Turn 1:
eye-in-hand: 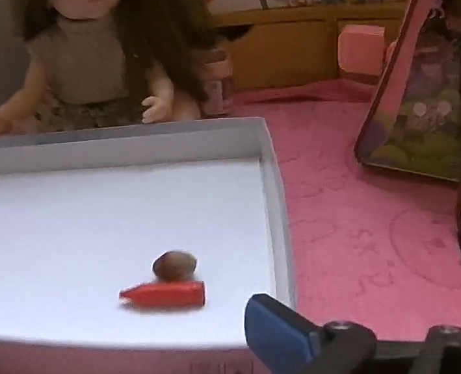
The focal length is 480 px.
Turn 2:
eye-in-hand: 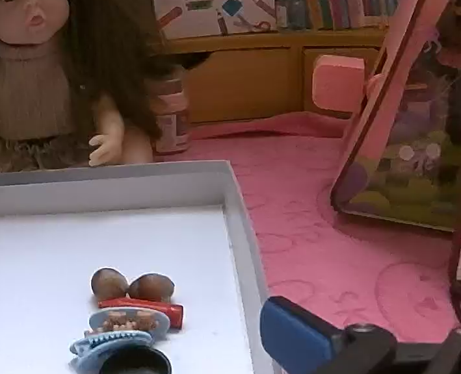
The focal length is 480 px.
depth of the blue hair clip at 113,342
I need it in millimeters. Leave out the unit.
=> 209
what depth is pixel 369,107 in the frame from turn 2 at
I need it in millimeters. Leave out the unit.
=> 306
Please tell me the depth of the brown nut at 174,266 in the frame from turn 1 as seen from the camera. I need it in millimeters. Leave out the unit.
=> 262
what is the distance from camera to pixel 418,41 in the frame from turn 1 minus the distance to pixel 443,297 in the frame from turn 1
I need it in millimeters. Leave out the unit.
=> 56
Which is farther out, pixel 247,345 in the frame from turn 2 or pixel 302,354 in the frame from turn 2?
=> pixel 247,345 in the frame from turn 2
